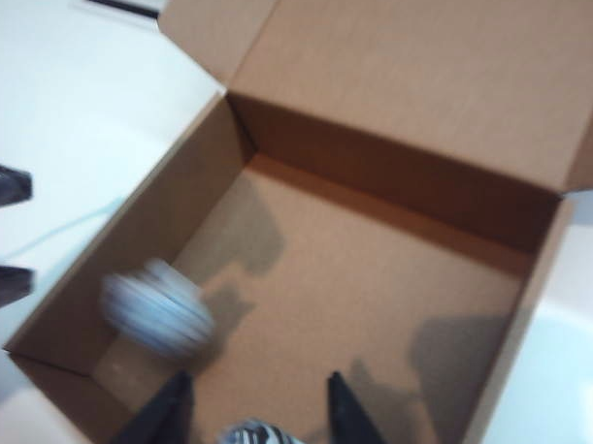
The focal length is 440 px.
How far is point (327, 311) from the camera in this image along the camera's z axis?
0.253 m

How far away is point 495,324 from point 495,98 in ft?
0.372

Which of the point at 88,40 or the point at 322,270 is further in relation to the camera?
the point at 88,40

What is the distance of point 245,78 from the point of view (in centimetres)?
28.0

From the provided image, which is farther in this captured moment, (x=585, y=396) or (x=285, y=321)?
(x=285, y=321)

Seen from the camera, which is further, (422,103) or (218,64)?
(218,64)

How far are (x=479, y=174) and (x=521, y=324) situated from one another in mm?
75

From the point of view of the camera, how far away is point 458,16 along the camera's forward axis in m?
0.236

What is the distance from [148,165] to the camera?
354mm

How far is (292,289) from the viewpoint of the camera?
0.266 m

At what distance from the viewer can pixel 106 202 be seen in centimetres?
34.7

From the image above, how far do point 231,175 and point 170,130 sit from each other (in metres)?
0.089

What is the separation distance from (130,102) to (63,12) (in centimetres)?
21.8

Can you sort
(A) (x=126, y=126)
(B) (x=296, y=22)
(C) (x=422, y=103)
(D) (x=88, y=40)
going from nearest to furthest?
(C) (x=422, y=103) < (B) (x=296, y=22) < (A) (x=126, y=126) < (D) (x=88, y=40)

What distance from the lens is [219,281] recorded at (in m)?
0.283

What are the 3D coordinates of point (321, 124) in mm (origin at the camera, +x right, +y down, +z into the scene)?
(14, -56, 252)

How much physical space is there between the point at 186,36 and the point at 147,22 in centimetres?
22.0

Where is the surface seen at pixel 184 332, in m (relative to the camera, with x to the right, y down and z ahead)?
(-0.059, 0.058, 0.235)

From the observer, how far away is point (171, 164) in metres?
0.267

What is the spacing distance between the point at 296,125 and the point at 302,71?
0.106ft

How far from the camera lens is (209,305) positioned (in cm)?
27.6

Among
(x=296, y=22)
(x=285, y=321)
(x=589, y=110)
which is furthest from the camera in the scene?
(x=296, y=22)

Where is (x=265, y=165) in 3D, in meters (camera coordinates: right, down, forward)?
(-0.023, -0.041, 0.320)
